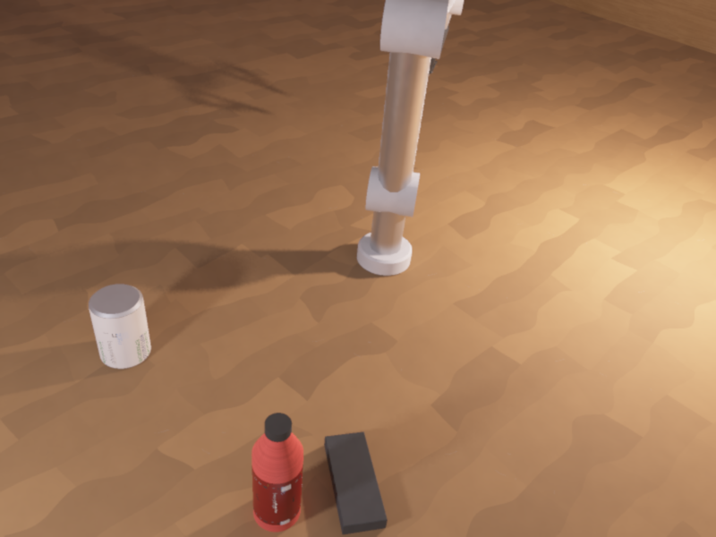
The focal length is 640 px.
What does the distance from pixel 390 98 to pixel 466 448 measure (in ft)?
1.726

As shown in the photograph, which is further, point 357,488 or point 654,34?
point 654,34

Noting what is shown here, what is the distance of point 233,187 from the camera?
1387 millimetres

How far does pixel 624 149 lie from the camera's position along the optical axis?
1.708 meters

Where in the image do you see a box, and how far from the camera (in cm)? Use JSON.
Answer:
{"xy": [354, 483], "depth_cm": 81.5}

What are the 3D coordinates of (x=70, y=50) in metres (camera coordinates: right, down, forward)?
(-0.862, -0.653, 1.914)

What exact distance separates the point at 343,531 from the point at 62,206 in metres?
0.881

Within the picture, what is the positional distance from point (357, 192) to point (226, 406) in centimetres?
64.3

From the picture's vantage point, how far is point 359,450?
85.6 centimetres

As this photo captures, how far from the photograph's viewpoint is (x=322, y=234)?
127.6cm

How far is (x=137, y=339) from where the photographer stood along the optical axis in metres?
0.936

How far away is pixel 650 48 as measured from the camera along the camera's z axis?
7.929 ft

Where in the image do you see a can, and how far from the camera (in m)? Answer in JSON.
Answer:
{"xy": [120, 326], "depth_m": 0.903}

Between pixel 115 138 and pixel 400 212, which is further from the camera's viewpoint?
pixel 115 138

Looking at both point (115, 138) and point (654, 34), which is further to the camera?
point (654, 34)

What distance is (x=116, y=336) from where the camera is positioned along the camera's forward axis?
91.3cm

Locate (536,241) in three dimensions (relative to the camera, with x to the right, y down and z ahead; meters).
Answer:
(0.370, -0.057, 1.324)

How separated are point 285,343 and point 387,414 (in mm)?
210

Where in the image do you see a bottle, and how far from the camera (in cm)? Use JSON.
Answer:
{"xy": [277, 474], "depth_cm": 70.4}

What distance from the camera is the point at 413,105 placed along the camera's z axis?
3.164 feet
